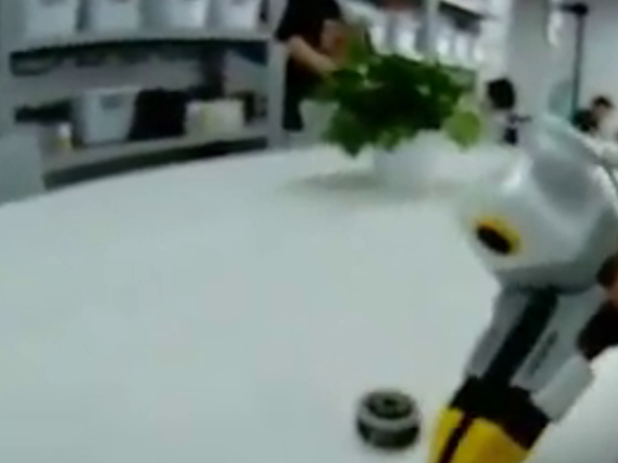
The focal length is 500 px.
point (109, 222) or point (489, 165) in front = point (109, 222)
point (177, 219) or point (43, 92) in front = point (177, 219)
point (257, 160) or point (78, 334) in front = point (78, 334)
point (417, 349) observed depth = 0.412 m
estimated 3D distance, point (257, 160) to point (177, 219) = 0.574 m
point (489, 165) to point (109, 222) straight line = 1.088 m
